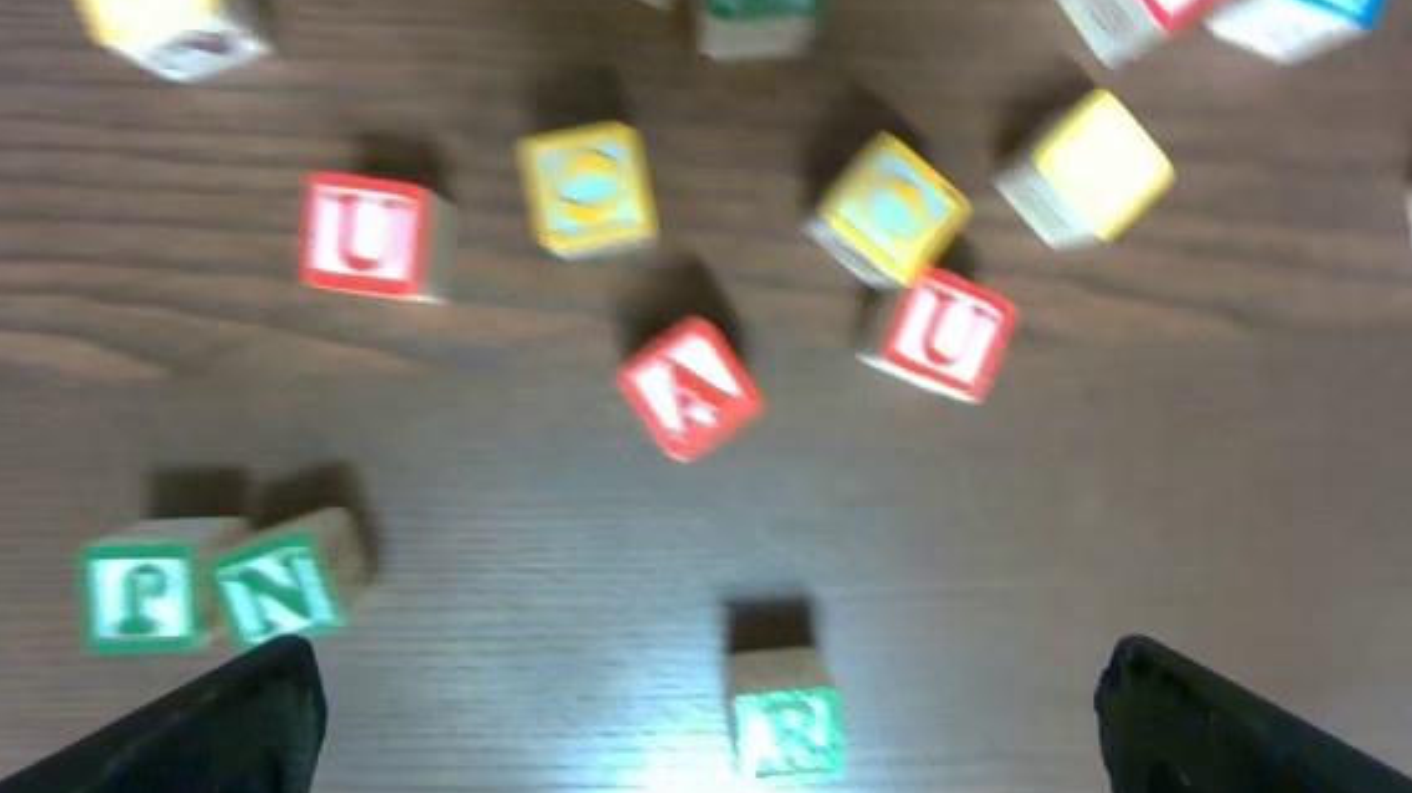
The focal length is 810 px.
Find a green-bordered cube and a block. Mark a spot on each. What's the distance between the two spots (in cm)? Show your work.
Green-bordered cube: at (759, 11), depth: about 21.5 cm
Block: at (1090, 172), depth: about 22.3 cm
Gap across the image: about 10.1 cm
Depth gap = 22.3 - 21.5 = 0.8 cm
Straight-line distance = sqrt(gap across the image^2 + depth gap^2) = sqrt(10.1^2 + 0.8^2) = 10.1 cm
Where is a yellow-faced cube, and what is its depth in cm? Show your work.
Position in the image: (891, 215)
Edge pixels: (842, 176), (933, 257)
Size in the image = sqrt((933 - 842)^2 + (257 - 176)^2) = 122 px
Real size: about 3.4 cm
Distance from the camera = focal length * real size / size in the image = 810 * 3.4 / 122 = 22.6 cm
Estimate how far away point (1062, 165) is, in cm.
22.3
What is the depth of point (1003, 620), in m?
0.266
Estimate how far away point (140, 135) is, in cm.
23.6
